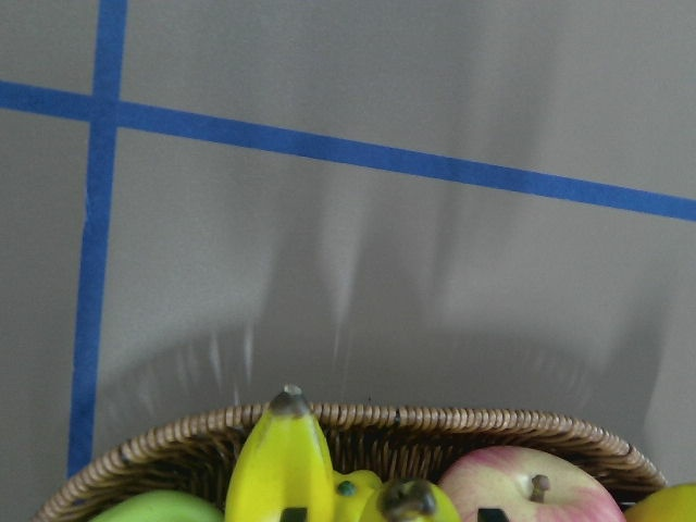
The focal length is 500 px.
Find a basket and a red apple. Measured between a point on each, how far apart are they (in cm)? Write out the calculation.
Basket: pixel (189, 454), depth ≈ 21.1 cm
Red apple: pixel (533, 484), depth ≈ 19.9 cm
Offset in the image plane ≈ 14.1 cm
Depth offset = 21.1 - 19.9 = 1.2 cm
Distance = sqrt(offset in the image plane^2 + depth offset^2) = sqrt(14.1^2 + 1.2^2) = 14.2 cm
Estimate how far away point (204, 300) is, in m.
0.216
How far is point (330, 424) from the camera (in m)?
0.196
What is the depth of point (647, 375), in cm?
25.9
